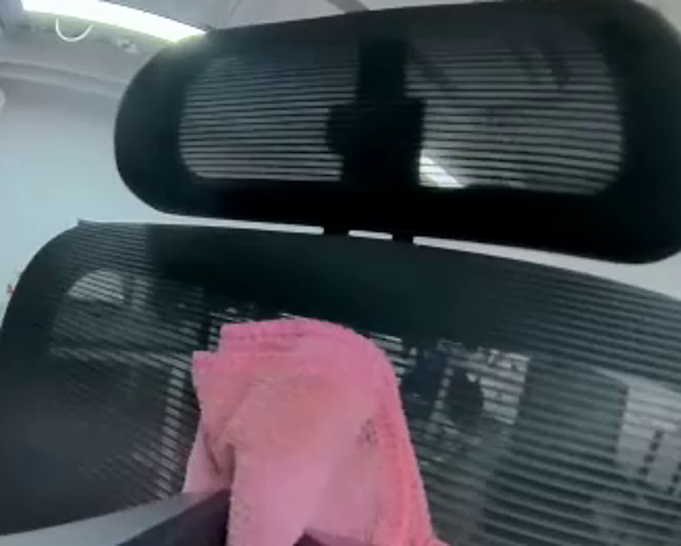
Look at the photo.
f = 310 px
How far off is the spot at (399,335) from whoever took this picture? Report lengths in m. 0.145 m.
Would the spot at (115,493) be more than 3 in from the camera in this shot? Yep.
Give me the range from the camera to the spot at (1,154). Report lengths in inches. 64.3 in.
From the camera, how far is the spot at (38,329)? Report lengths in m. 0.160 m.
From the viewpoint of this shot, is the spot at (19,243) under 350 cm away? Yep.
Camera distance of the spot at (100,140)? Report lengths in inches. 87.2 in.
